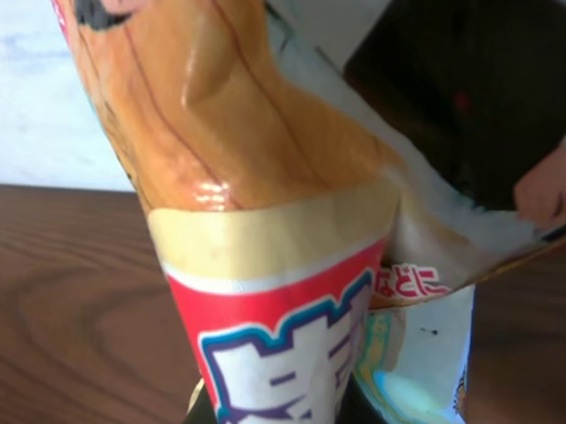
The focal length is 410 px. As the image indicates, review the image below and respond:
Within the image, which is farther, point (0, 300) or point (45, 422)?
point (0, 300)

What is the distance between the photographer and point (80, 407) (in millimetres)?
266

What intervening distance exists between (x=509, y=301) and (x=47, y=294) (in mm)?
328

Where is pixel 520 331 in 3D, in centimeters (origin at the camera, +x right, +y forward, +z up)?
(12.9, 22.3, -6.5)

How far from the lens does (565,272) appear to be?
0.757ft

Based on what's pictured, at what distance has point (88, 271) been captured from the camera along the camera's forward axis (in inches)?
12.39

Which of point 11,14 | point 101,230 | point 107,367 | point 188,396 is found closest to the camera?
point 11,14

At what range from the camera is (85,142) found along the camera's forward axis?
10.64 inches

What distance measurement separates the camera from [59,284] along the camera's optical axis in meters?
0.317

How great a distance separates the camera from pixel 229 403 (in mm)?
60

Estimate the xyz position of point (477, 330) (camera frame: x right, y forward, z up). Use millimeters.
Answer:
(108, 229, -66)

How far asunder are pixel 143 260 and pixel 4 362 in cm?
13.2

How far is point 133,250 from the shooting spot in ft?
1.026

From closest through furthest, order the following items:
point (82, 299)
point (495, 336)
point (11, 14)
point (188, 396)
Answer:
point (11, 14), point (495, 336), point (188, 396), point (82, 299)

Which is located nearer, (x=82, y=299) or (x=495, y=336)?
(x=495, y=336)

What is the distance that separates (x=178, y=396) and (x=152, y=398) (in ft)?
0.061

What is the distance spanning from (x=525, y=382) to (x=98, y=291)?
0.931ft

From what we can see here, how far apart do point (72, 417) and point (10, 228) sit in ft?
0.627

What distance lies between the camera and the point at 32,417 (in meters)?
0.271

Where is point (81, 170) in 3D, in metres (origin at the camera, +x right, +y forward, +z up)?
(-0.161, 0.315, 0.033)

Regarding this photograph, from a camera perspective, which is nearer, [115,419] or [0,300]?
[115,419]

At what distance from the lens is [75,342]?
0.948 ft

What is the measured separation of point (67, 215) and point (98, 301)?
0.312 feet
